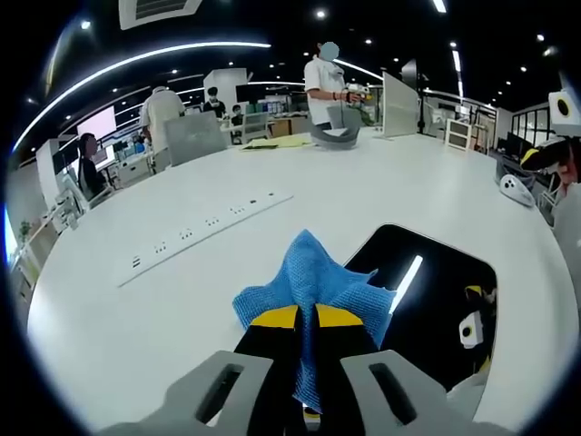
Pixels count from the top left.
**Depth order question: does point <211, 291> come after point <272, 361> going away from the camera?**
yes

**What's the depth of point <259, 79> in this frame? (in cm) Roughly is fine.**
about 510 cm

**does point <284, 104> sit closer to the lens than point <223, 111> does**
no

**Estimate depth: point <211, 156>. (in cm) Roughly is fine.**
about 69 cm

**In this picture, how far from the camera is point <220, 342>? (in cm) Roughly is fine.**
about 11 cm

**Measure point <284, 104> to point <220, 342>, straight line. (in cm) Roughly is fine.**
about 639 cm

